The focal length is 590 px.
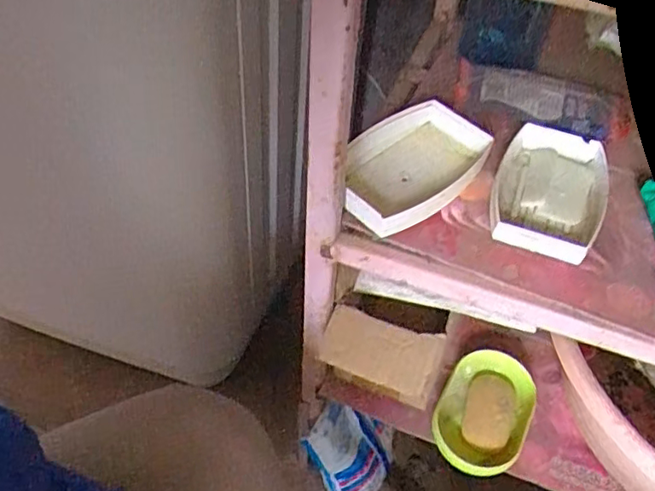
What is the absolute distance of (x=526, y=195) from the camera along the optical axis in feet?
1.321

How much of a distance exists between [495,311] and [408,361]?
82 mm

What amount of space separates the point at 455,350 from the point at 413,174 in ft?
0.721

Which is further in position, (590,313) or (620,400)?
(620,400)

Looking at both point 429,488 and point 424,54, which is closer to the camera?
point 424,54

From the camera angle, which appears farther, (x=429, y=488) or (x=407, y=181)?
(x=429, y=488)

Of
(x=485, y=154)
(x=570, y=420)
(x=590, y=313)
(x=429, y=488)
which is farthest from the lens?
(x=429, y=488)

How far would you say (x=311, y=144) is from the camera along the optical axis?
1.063 ft

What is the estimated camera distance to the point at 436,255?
0.380m

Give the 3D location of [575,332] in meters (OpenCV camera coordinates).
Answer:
(0.151, 0.053, 0.359)

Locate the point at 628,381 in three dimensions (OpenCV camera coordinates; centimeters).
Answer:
(27.7, 12.5, 54.2)

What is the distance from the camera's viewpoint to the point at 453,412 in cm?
52.2

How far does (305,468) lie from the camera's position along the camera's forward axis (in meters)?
0.698

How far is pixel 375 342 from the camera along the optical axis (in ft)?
1.443

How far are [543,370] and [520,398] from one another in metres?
0.047

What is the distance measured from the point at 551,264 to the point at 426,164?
0.370 ft

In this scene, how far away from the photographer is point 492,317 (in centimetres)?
38.9

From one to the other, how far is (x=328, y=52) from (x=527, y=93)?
0.739 ft

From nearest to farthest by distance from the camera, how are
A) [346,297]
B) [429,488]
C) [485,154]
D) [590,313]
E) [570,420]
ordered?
[590,313] → [485,154] → [346,297] → [570,420] → [429,488]

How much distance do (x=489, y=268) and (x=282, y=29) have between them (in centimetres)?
26.6

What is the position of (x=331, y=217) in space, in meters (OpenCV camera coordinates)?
(0.002, -0.017, 0.365)

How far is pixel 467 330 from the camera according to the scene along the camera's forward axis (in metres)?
0.570

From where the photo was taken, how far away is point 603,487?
491mm
